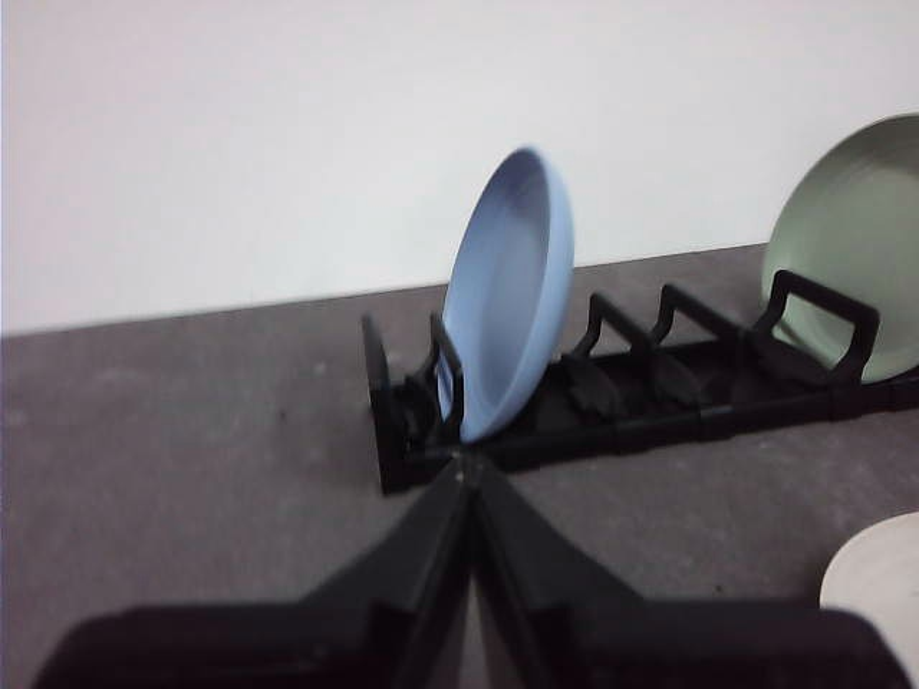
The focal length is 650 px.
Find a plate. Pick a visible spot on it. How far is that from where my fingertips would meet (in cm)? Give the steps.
Where the fingertips would meet: at (469, 477), depth ≈ 13.3 cm
Plate: at (506, 302), depth ≈ 45.8 cm
Forward = object depth − fingertip depth = 45.8 − 13.3 = 32.5 cm
Right of the fingertips ≈ 2.5 cm
Down from the fingertips ≈ -5.8 cm
Straight-line distance = √(forward² + right² + down²) = √(32.5² + 2.5² + (-5.8)²) = 33.1 cm
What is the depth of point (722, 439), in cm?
43.9
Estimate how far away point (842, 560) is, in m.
0.301
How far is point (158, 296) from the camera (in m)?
0.706
